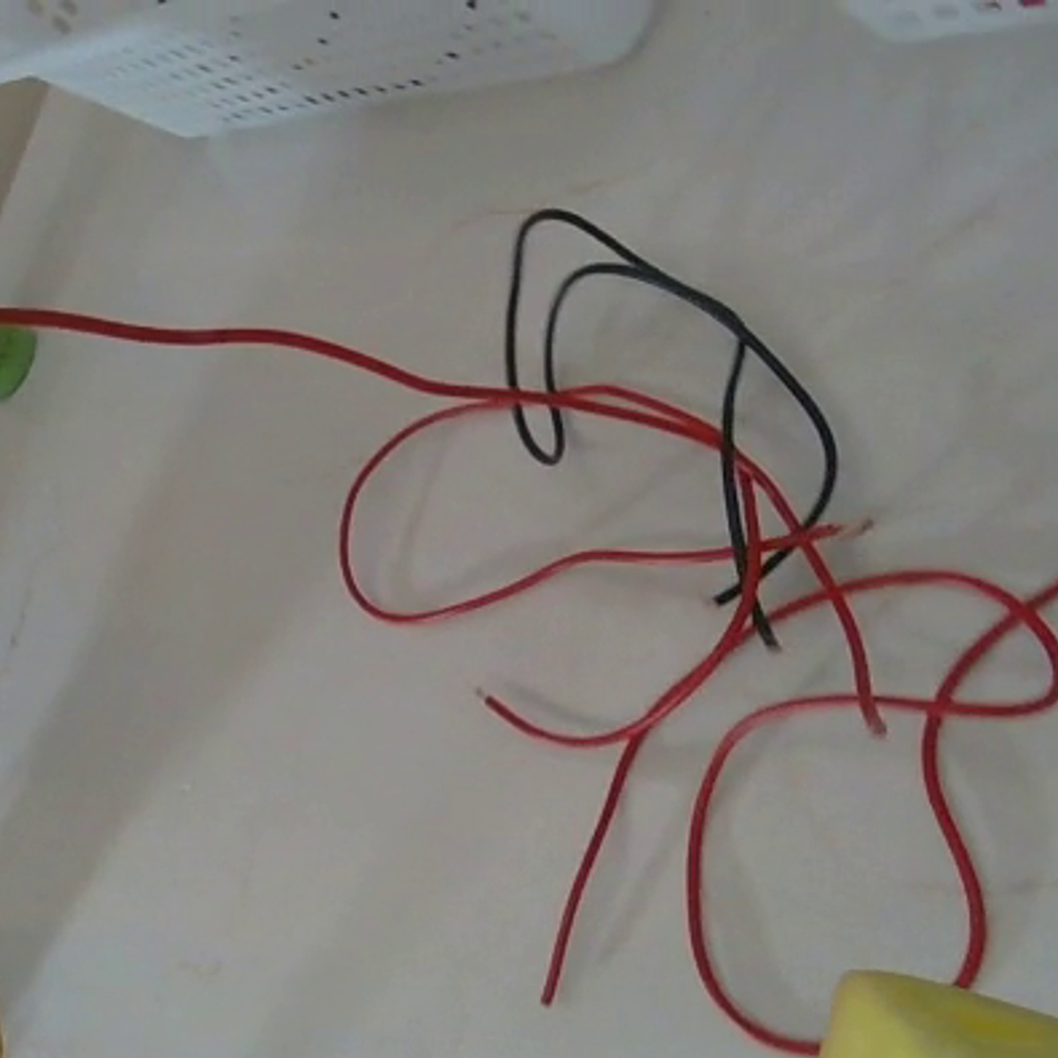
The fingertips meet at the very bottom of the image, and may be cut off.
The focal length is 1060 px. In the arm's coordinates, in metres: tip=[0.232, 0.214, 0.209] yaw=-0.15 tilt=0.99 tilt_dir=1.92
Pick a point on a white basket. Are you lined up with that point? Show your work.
White basket: at (196, 68)
Where the gripper would land, going straight down: (915, 1032)
Gap right in the picture ~ -0.199 m
Gap up in the picture ~ 0.369 m
Picture right, in the arm's axes = (cos(yaw), sin(yaw)) = (cos(-0.15), sin(-0.15)) = (0.989, -0.149)
Picture up, in the arm's axes = (-sin(yaw), cos(yaw)) = (0.149, 0.989)
Move = gap right * picture right + gap up * picture up = -0.199 * (0.989, -0.149) + 0.369 * (0.149, 0.989) = (-0.142, 0.395) m
Target = tip + move = (0.232, 0.214) + (-0.142, 0.395) = (0.090, 0.609) m
Length of the move = sqrt((-0.142)**2 + 0.395**2) = 0.420 m
Lined up (within 0.02 m)? 0.420 >= 0.02, so no
